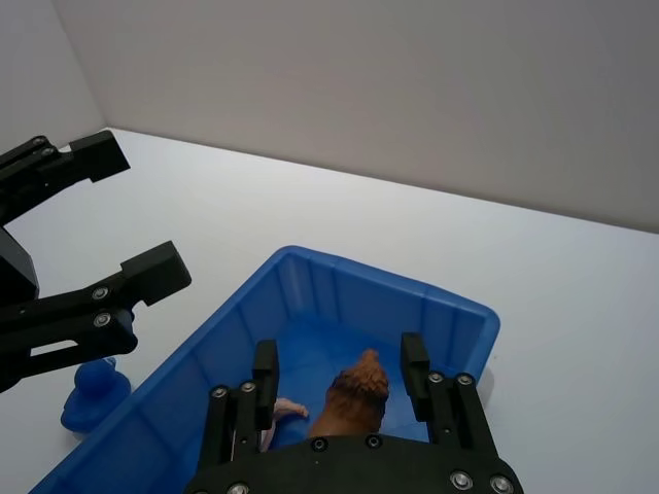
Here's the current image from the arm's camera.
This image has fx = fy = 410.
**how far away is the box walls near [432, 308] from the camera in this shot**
From where the picture was taken, the box walls near [432, 308] are about 11.2 inches away.

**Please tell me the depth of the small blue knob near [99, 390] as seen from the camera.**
Measured from the camera, the small blue knob near [99, 390] is 11.6 inches away.

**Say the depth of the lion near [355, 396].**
The lion near [355, 396] sits 7.8 inches from the camera.

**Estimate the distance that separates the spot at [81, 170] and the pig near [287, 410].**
Taking depth into account, the spot at [81, 170] and the pig near [287, 410] are 8.0 inches apart.

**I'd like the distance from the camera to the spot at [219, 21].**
The image puts the spot at [219, 21] at a depth of 19.9 inches.

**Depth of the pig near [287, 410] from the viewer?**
In camera coordinates, the pig near [287, 410] has a depth of 11.3 inches.

